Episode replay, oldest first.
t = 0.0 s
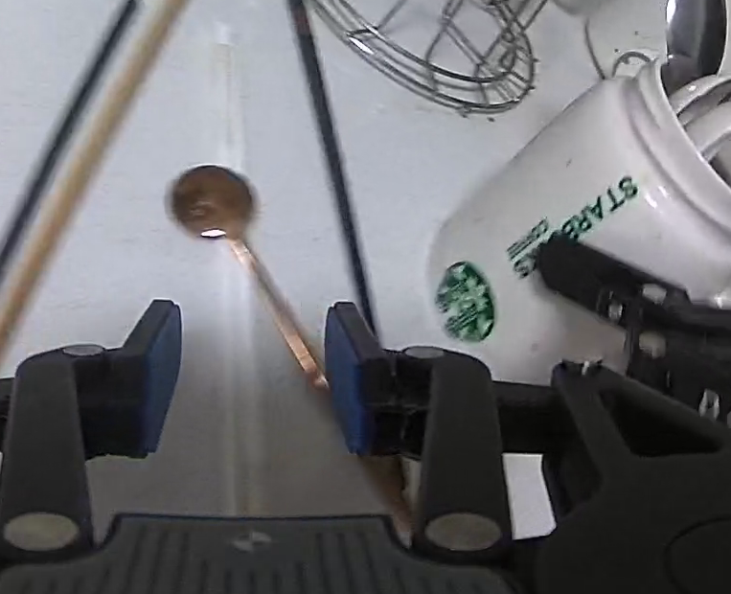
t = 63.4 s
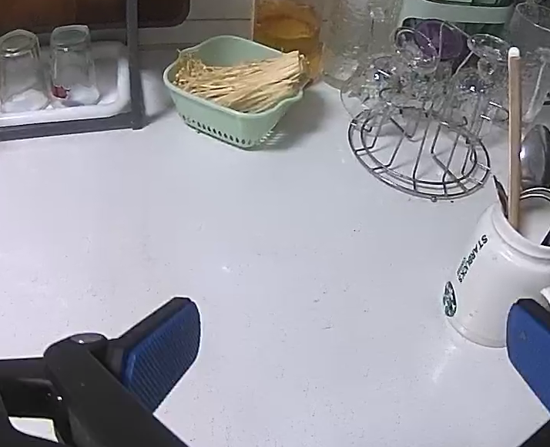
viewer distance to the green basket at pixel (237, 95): 60cm
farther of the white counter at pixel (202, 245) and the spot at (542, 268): the white counter at pixel (202, 245)
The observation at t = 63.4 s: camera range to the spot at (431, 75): 60cm
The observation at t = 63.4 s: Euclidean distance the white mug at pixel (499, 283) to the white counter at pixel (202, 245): 26cm
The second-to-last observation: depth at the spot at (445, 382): 10cm
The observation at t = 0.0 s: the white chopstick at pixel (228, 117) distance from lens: 27cm
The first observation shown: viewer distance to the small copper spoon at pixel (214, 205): 24cm
